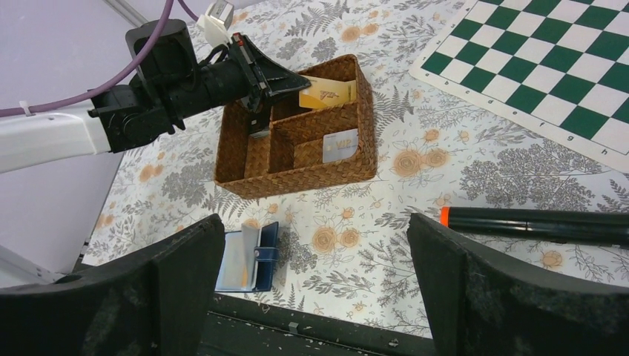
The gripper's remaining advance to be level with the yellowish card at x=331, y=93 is 36.9 cm.
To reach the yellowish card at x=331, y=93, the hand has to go right.
